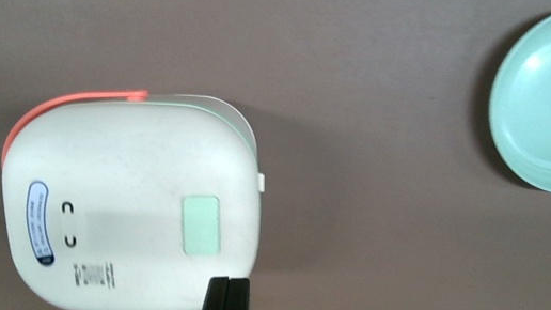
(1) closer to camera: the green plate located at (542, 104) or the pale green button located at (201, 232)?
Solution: The pale green button.
